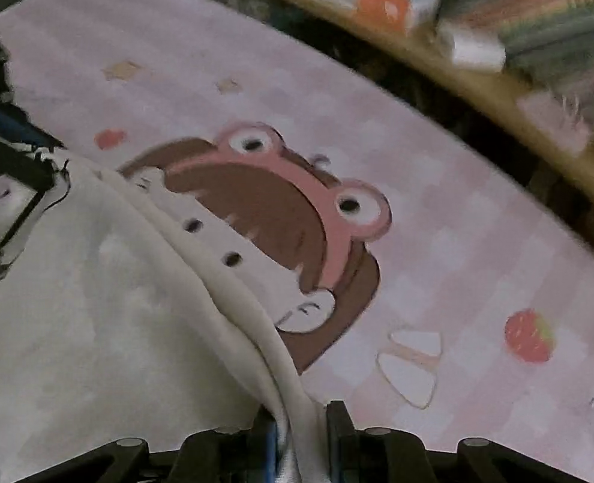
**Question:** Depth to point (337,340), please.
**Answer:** Point (337,340) sits about 9 inches away.

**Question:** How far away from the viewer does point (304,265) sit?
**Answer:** It's about 10 inches away.

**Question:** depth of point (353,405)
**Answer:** Close to 8 inches.

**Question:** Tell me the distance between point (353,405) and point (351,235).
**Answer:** Estimated: 4 inches.

